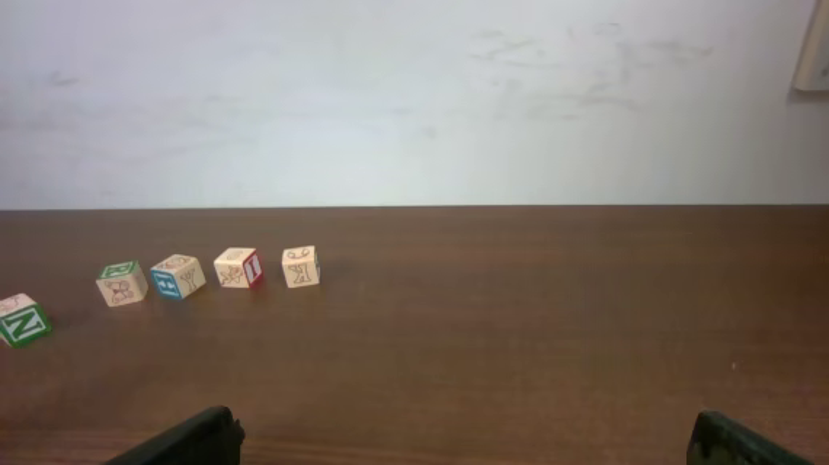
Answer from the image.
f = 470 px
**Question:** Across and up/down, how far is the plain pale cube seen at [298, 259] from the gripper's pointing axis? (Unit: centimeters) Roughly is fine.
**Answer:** Shift 16 cm to the left and 12 cm down.

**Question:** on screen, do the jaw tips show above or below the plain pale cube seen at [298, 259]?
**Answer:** In the photo, the jaw tips are below the plain pale cube seen at [298, 259].

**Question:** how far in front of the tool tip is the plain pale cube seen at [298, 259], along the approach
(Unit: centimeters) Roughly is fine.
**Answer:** That'd be 34 cm.

